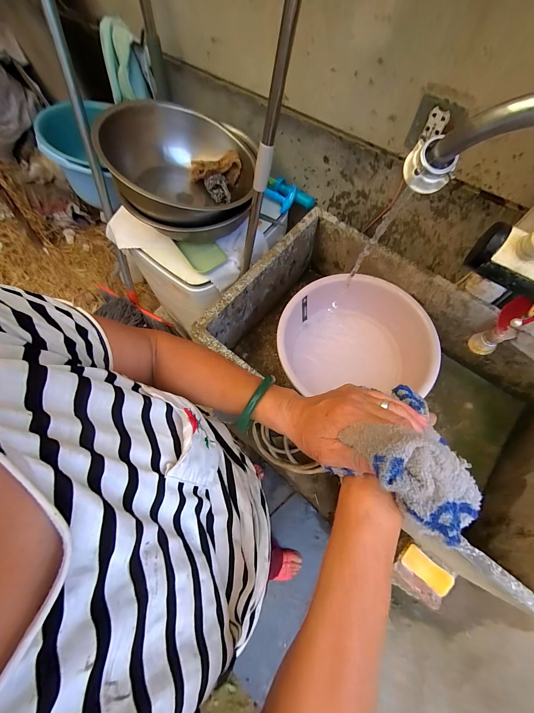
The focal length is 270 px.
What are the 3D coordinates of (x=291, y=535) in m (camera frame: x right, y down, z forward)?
(0.103, 0.758, 1.159)

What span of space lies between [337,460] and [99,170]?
0.99 metres

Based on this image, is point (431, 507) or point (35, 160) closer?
point (431, 507)

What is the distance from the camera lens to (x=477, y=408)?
0.73 m

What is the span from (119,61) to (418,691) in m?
2.29

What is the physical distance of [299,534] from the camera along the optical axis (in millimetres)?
1164

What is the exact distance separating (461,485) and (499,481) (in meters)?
0.59

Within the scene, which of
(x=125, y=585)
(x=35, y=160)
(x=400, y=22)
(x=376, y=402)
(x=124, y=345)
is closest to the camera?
(x=125, y=585)

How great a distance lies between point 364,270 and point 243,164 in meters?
0.42

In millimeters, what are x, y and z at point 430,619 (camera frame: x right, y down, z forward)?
(648, 1044, 1088)

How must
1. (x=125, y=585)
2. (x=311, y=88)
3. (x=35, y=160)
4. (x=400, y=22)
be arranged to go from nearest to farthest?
1. (x=125, y=585)
2. (x=400, y=22)
3. (x=311, y=88)
4. (x=35, y=160)

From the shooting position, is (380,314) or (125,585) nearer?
(125,585)

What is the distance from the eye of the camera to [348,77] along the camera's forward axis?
56.5 centimetres

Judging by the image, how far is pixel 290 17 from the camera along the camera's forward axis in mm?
365

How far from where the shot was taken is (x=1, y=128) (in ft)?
4.08

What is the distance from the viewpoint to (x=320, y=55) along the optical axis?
56.0 cm

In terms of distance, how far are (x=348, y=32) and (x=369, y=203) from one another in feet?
0.98

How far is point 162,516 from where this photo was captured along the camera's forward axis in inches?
8.93

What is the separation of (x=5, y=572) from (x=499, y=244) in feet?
1.61

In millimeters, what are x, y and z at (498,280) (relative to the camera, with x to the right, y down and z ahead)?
(283, -93, 335)

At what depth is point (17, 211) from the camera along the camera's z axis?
58.24 inches

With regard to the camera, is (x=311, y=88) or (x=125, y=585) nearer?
(x=125, y=585)

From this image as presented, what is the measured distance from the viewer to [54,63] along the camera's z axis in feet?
3.44
